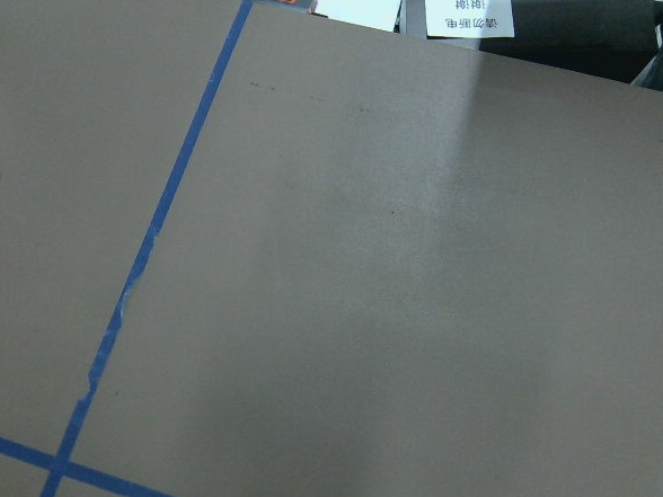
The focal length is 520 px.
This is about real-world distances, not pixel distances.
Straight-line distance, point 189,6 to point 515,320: 384 mm.
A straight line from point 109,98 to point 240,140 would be 121 mm long.
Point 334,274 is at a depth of 393 mm.
